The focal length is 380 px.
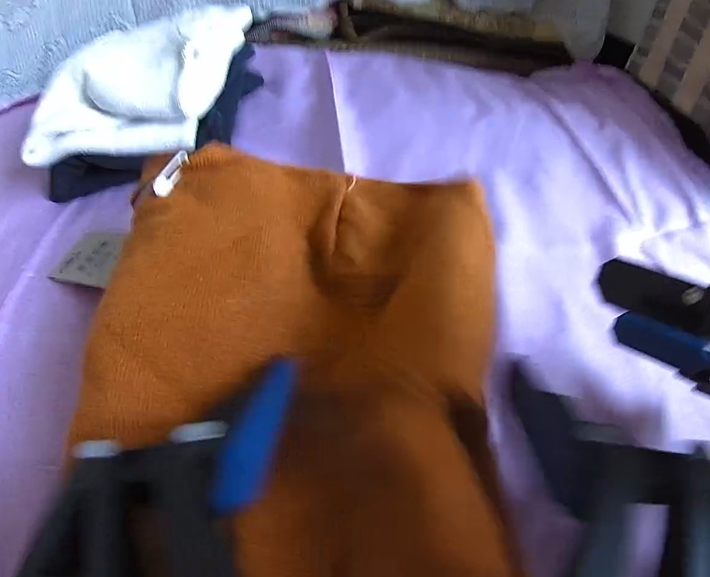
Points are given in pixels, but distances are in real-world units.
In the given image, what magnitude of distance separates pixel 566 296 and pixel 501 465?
0.397ft

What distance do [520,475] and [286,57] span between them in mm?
460

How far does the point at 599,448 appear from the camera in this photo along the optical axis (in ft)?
0.200

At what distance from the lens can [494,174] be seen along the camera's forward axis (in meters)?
0.289

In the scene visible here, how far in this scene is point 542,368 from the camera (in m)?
0.174

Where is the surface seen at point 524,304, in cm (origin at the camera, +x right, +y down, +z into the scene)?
(9.8, 1.1, 20.2)

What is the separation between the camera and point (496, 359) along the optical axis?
177mm

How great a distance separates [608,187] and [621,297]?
10.50 inches

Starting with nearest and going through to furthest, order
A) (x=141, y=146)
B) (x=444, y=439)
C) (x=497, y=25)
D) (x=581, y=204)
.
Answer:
1. (x=444, y=439)
2. (x=141, y=146)
3. (x=581, y=204)
4. (x=497, y=25)

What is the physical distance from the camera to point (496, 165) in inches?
11.67

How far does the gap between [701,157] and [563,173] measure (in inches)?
14.28

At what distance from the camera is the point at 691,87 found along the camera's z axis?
36.0 cm

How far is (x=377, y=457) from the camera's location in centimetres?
10.5

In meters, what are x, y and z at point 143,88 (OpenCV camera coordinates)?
(-0.167, -0.146, 0.223)

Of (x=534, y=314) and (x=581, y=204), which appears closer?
(x=534, y=314)

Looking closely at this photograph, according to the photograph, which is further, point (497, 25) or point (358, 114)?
point (497, 25)

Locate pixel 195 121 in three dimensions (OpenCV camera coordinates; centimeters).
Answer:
(-12.5, -12.4, 24.8)

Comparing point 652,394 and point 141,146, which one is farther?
point 141,146

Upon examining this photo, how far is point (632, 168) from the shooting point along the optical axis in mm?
323

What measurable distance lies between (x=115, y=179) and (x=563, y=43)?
765 millimetres

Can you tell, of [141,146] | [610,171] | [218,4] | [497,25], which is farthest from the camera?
[497,25]

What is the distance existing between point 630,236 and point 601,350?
149 mm

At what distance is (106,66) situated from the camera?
21.8cm
